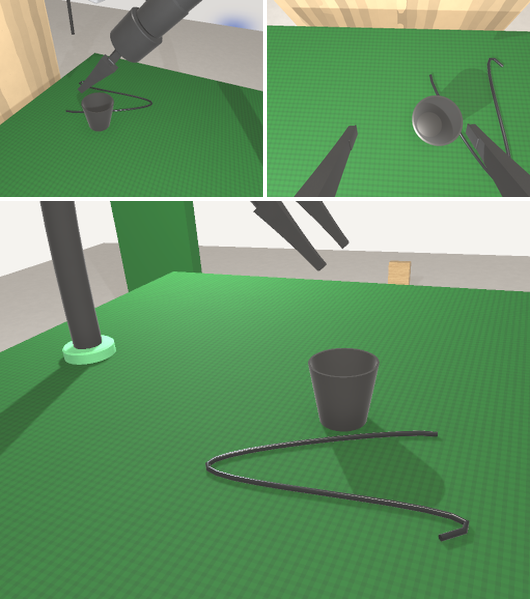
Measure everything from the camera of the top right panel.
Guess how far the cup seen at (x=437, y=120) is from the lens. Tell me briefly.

Depth: 337 millimeters.

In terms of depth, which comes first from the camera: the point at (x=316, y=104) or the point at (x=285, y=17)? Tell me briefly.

It's the point at (x=316, y=104).

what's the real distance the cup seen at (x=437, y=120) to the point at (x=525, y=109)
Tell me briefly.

approx 200 millimeters

